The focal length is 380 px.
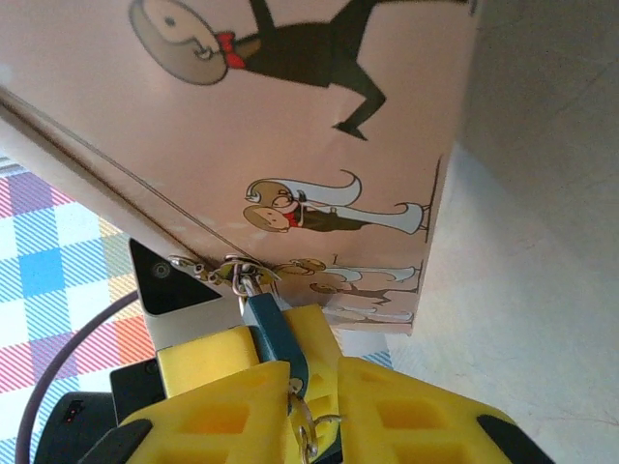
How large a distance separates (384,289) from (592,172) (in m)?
0.091

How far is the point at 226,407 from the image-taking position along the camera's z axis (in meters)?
0.072

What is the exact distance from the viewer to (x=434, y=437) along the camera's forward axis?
0.192 feet

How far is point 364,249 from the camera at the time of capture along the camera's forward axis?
9.9cm

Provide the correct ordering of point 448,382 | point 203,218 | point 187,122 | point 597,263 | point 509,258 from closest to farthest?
point 187,122 < point 203,218 < point 597,263 < point 509,258 < point 448,382

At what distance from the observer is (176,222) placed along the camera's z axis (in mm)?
93

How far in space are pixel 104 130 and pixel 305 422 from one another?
0.089m

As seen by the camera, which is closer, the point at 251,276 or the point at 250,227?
the point at 250,227

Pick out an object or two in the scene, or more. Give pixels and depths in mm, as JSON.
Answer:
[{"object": "padlock", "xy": [272, 324], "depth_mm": 102}]

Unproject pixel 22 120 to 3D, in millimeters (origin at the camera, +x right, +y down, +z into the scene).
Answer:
(-50, -20, 66)

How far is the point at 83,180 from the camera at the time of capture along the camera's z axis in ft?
0.250

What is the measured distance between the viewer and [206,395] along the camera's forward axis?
0.072 metres

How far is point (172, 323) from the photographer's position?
0.173 meters

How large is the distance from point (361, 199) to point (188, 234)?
0.047 meters

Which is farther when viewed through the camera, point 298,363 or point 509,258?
point 509,258

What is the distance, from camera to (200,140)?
0.065 meters

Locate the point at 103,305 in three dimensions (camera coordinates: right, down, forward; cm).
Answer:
(-40.5, 14.6, 76.0)

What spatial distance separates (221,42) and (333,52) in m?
0.014
